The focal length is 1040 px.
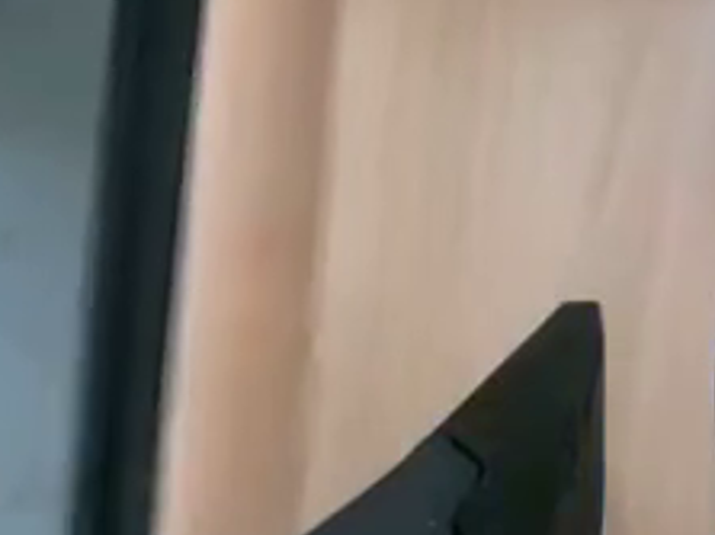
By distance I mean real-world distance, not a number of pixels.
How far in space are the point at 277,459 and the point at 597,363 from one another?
0.187 metres

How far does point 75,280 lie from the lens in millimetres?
1141

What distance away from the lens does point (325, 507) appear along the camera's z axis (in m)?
0.220

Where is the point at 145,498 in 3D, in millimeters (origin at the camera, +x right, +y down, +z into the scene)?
(-48, 55, 271)

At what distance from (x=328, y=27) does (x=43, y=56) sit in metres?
0.934

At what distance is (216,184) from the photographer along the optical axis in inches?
10.41

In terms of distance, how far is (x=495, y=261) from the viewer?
0.215 meters

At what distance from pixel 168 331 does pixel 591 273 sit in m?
0.108

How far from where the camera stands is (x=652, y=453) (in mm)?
214

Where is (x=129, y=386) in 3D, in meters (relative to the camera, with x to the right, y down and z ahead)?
(-0.052, 0.028, 0.268)

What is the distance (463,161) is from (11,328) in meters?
1.007

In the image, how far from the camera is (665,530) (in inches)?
8.45

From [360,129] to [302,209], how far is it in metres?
0.051

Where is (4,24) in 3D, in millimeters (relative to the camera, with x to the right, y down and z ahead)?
(-350, -251, 1129)

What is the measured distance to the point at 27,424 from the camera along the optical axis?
1.157 m

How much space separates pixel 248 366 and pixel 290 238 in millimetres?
33

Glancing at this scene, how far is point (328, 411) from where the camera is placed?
0.722 feet

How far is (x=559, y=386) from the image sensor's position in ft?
0.274
